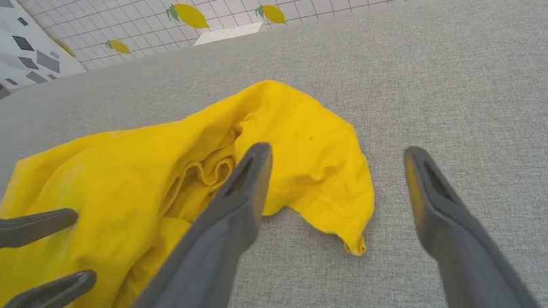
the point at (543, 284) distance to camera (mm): 142
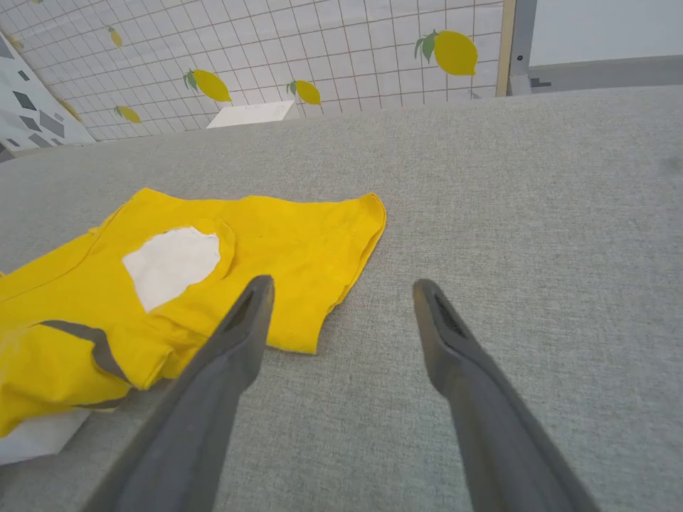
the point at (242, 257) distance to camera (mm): 218
